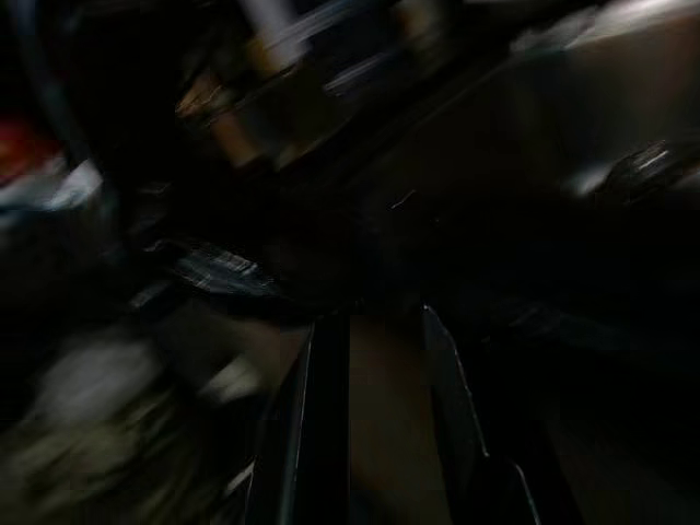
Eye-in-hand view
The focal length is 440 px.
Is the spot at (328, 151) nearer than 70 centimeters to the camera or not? Yes.
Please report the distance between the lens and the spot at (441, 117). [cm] 51.6 centimeters.
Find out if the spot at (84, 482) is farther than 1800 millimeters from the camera No.
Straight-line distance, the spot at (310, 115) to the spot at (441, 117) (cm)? 16.7 centimeters.
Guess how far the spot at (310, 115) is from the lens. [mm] 443 millimeters.
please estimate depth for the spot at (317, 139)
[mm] 452 millimeters.
